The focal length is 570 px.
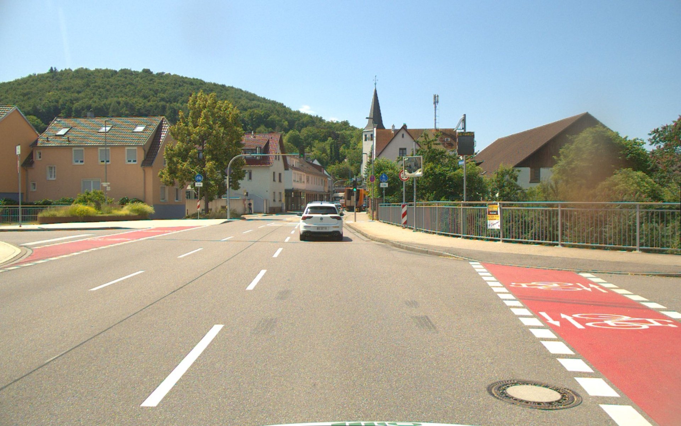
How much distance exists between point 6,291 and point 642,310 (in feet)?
35.5

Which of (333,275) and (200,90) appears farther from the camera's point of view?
(200,90)

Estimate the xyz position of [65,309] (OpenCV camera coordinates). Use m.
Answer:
(-4.16, 1.40, 8.47)

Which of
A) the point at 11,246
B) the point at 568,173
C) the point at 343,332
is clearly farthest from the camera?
the point at 568,173

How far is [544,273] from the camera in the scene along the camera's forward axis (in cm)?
1268

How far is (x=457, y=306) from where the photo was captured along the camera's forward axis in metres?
8.87

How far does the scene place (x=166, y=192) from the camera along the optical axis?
186 ft

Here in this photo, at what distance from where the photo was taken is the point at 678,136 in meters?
16.4

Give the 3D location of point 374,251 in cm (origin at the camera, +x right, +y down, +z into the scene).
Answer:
(87, 123, 1775)

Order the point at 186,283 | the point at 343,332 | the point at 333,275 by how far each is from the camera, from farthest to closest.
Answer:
the point at 333,275 > the point at 186,283 > the point at 343,332

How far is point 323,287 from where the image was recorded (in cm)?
1055

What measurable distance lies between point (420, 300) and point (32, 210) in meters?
50.2

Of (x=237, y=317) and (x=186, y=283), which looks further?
(x=186, y=283)

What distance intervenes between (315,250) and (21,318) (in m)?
11.0

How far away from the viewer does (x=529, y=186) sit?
185 feet

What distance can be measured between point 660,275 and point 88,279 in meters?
12.1

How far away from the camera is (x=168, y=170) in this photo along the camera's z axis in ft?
161

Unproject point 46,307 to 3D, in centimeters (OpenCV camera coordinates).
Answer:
(-454, 141, 868)

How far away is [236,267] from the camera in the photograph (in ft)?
45.0

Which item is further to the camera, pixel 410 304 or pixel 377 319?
pixel 410 304

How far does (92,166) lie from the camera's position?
54391 mm

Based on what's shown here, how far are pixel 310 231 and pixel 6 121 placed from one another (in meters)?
43.6

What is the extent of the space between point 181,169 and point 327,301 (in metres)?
41.4
